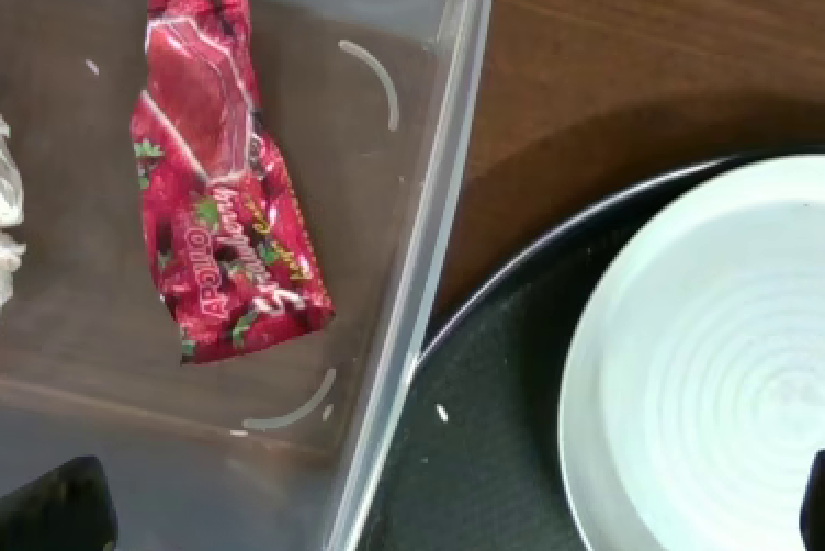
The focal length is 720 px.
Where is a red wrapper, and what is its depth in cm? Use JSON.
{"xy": [231, 257], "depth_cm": 25.1}
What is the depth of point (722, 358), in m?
0.268
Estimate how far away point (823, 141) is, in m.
0.278
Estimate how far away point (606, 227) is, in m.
0.264
